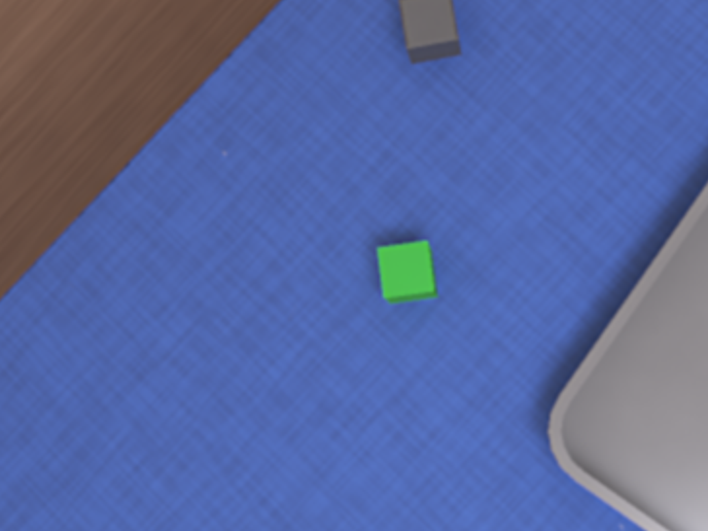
### Report the depth value at the cube seen at (430, 26). Roughly is fine.
around 52 centimeters

### How far does the point at (70, 51) lie from the point of view of this shot? Roughly is fine.
around 103 centimeters

### What's the 3D distance the cube seen at (430, 26) to the point at (668, 491)? Roughly is fine.
around 23 centimeters

### From where this photo was taken, how far away is the point at (668, 491)? Roughly is fine.
around 49 centimeters

